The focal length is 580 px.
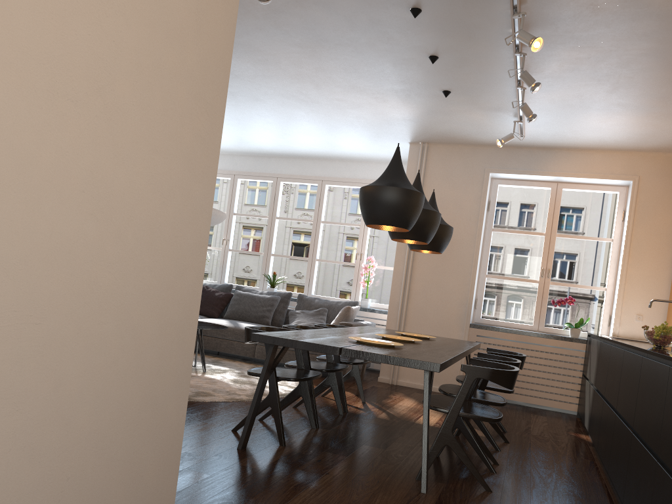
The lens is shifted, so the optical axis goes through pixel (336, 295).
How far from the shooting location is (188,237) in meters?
1.60

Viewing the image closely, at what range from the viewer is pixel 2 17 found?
3.26 ft

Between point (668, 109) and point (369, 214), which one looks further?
point (668, 109)

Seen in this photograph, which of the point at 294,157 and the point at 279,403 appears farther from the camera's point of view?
the point at 294,157

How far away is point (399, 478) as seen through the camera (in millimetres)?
3192

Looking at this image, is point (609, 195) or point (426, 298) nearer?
point (426, 298)

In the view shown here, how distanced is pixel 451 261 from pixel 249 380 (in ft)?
8.58

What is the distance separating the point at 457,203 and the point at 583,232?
2026 inches

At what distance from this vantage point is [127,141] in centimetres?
133

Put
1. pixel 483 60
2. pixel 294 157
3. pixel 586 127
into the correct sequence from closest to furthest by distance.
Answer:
pixel 483 60 → pixel 586 127 → pixel 294 157

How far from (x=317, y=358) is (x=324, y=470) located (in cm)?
184

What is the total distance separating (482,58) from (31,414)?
398cm

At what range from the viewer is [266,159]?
835 cm

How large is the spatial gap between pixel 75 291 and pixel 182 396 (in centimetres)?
54

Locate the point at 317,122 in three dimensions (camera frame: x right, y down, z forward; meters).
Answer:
(-0.21, -1.90, 6.37)

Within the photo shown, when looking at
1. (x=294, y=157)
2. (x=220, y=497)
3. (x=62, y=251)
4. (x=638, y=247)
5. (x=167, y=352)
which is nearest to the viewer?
(x=62, y=251)

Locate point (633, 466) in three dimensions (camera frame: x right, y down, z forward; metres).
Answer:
(1.48, 0.85, 2.89)

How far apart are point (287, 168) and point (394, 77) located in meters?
3.64

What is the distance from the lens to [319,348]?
3.18 meters

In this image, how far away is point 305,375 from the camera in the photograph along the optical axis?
378 cm

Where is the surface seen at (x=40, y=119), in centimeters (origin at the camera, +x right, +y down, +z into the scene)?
(-56, -33, 109)

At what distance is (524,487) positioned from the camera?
10.9ft

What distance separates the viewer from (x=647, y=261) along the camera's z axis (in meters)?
5.88
